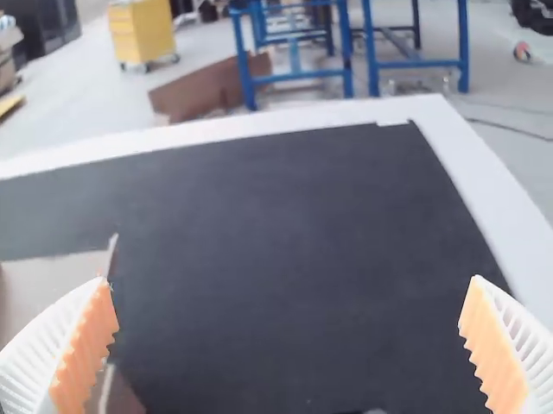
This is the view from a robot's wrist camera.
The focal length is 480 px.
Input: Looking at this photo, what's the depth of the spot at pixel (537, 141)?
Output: roughly 2.588 m
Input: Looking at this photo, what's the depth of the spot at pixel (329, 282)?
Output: roughly 0.569 m
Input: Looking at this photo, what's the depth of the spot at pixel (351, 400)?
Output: roughly 0.421 m
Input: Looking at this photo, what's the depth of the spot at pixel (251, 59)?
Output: roughly 3.402 m
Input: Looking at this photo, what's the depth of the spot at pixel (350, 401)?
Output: roughly 0.420 m
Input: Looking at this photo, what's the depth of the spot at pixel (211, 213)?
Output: roughly 0.738 m
